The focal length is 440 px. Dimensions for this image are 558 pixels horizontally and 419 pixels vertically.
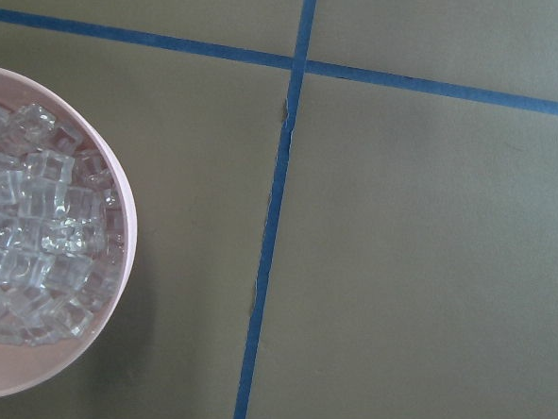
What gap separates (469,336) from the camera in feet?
1.178

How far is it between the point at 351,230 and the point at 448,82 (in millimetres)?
142

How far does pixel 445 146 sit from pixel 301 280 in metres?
0.159

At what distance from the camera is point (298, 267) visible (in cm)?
35.6

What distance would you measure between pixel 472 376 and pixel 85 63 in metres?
0.403

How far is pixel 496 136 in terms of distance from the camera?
0.350 metres

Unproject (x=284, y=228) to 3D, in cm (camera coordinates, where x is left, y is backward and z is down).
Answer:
(-0.5, -35.4, 1.6)

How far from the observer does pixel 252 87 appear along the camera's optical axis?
0.347 metres

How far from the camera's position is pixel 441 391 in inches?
14.22

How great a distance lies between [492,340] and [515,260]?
0.068 m

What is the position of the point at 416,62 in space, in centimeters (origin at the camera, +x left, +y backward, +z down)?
(-11.0, -34.7, -11.8)

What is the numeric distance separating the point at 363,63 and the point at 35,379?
0.317 meters

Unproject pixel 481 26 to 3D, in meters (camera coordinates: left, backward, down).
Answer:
(-0.162, -0.345, -0.146)

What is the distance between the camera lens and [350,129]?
34.9 centimetres

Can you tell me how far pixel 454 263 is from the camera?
356 millimetres

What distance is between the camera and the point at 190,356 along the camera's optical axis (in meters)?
0.359

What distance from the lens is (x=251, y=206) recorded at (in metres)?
0.353

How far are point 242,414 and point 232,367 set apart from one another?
0.131 ft
